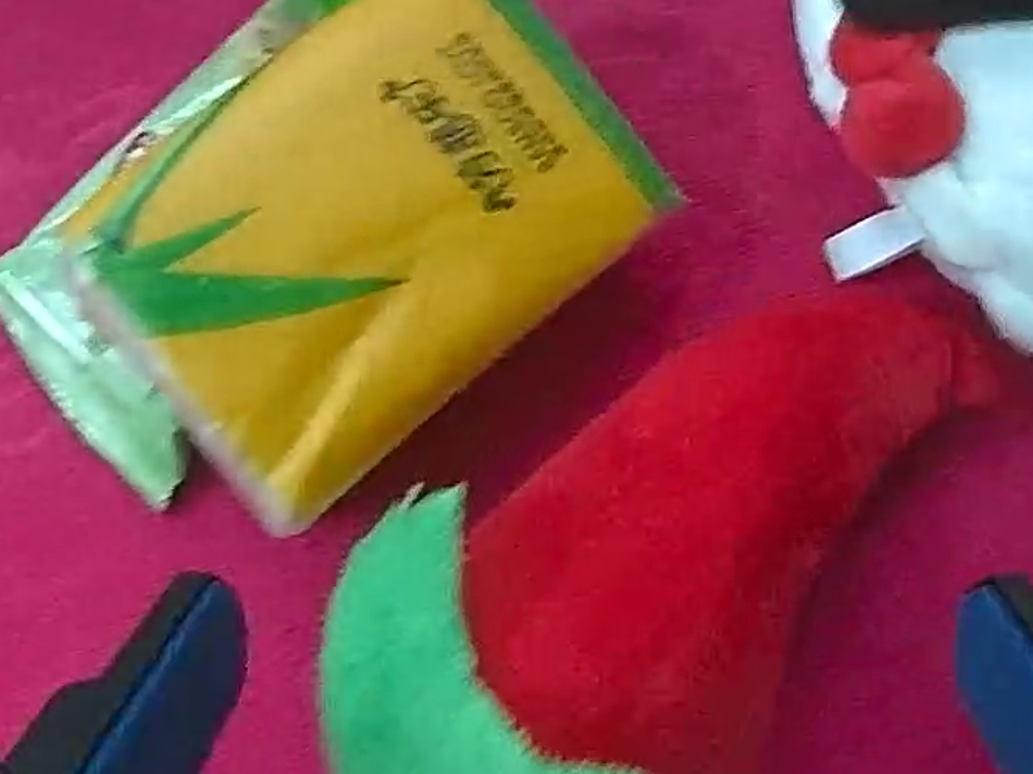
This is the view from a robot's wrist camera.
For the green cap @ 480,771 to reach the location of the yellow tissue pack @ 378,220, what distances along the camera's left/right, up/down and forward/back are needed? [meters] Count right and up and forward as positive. (-0.015, 0.053, 0.030)
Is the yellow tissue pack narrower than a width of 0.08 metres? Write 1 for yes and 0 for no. 1
